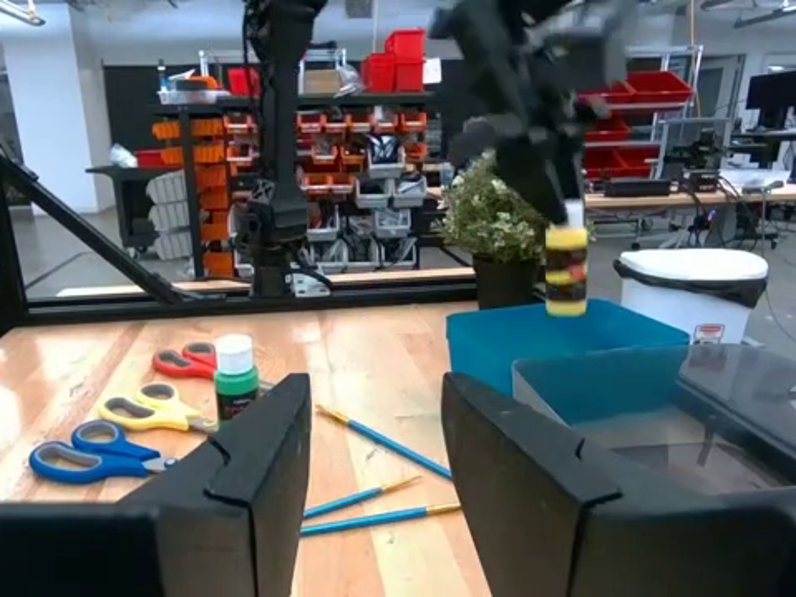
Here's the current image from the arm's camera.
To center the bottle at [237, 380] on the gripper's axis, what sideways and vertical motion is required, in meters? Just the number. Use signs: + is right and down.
[-0.073, 0.135]
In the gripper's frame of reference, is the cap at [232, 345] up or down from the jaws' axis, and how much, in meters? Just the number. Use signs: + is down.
0.110
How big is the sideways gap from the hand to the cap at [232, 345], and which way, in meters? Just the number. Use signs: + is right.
-0.077
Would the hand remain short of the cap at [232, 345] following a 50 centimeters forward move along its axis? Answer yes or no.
No
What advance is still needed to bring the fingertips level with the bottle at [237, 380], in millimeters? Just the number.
252
